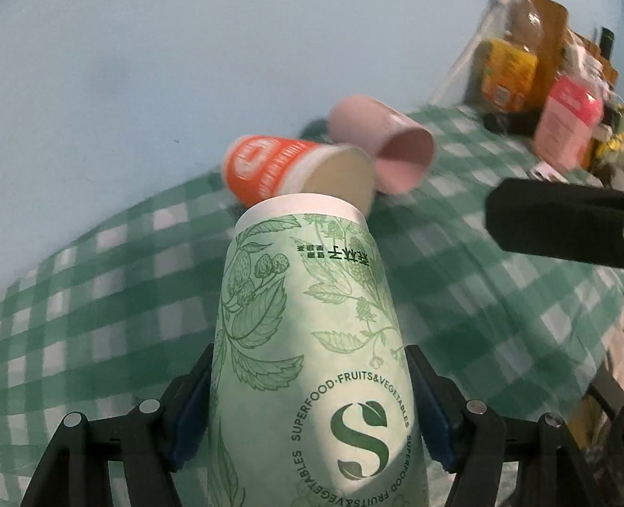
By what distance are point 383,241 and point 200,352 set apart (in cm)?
16.3

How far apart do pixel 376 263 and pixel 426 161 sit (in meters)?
0.20

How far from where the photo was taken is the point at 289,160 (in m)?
0.18

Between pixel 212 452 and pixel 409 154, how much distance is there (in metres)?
0.29

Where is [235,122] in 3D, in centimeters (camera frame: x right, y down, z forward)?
(-8.2, -14.2, 28.5)

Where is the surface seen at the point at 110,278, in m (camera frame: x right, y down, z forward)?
(-0.181, 0.019, 0.216)

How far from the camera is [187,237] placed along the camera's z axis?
24.2cm

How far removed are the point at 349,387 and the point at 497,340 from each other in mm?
168

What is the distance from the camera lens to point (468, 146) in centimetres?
32.6

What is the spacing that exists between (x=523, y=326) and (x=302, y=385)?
7.96 inches

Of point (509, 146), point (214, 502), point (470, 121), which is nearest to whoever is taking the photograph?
point (214, 502)

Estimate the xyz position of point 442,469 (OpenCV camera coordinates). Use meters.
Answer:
(0.078, 0.127, 0.124)

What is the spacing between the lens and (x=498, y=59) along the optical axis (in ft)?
1.04

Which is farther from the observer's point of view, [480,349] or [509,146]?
[509,146]

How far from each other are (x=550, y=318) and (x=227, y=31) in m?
0.38

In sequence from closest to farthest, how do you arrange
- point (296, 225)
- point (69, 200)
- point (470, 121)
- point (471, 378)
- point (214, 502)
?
point (214, 502), point (296, 225), point (471, 378), point (69, 200), point (470, 121)

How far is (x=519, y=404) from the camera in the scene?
143mm

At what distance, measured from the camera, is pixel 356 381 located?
6.8cm

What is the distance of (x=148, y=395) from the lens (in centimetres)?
15.7

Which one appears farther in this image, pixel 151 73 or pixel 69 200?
pixel 69 200

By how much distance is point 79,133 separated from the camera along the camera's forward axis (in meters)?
0.19

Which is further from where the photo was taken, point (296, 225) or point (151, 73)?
point (151, 73)

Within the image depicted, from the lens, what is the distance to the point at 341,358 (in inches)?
2.79
